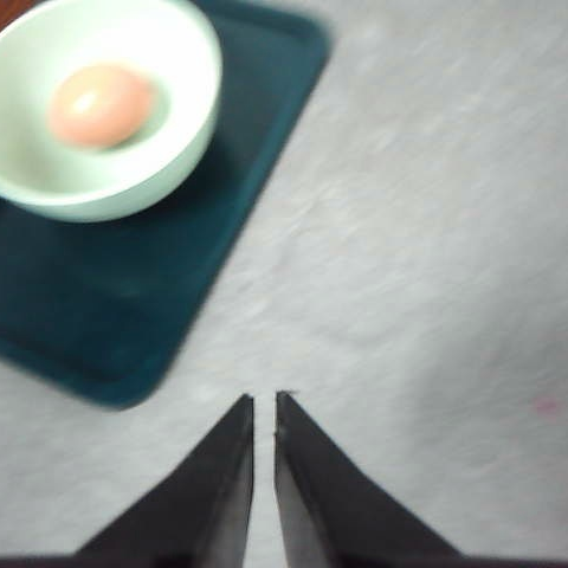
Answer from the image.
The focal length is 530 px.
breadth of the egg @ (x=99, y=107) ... 0.058 metres
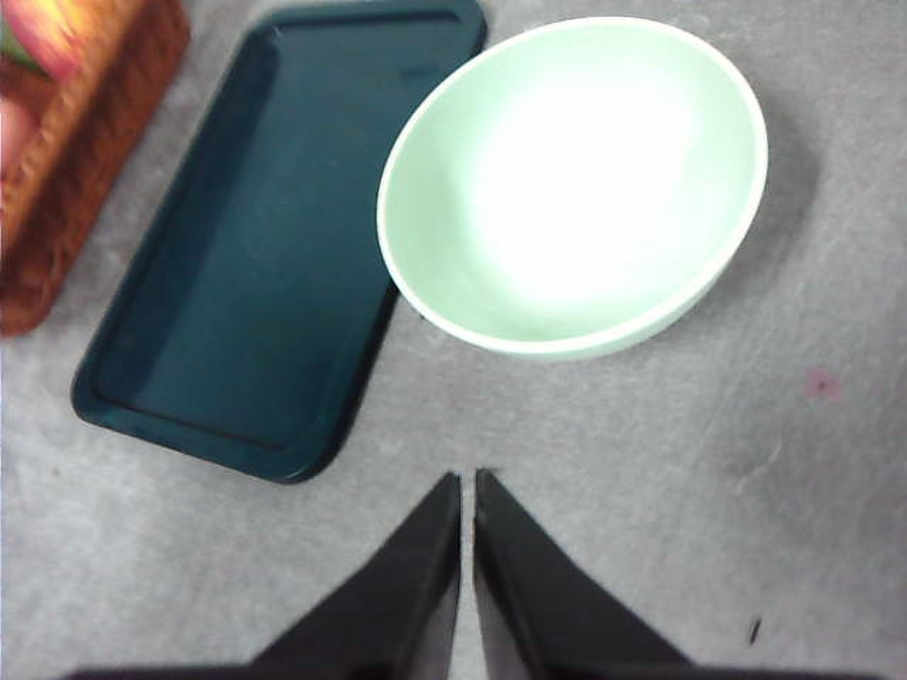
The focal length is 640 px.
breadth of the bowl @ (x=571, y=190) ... 0.139 metres
